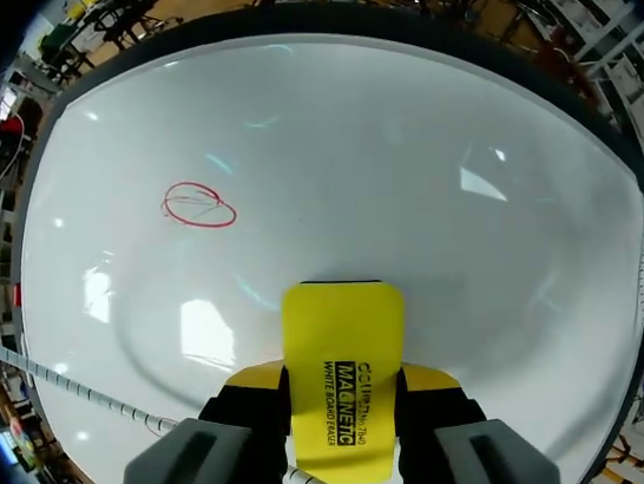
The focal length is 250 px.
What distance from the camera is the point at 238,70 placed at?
143 millimetres

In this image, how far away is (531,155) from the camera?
4.75 inches

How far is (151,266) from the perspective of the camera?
0.129 m

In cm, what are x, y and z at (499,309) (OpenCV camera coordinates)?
(10.0, 3.7, 11.1)

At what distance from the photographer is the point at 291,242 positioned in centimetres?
12.4

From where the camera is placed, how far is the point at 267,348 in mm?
118

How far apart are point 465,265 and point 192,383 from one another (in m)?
0.172

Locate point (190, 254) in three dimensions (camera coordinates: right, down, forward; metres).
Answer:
(-0.075, 0.006, 0.128)

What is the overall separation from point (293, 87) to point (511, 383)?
234mm

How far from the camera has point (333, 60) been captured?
0.138 m

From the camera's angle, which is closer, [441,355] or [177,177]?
[441,355]

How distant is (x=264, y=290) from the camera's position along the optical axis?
4.80 inches

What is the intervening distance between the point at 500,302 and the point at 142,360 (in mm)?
230

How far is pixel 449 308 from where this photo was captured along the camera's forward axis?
0.114 metres
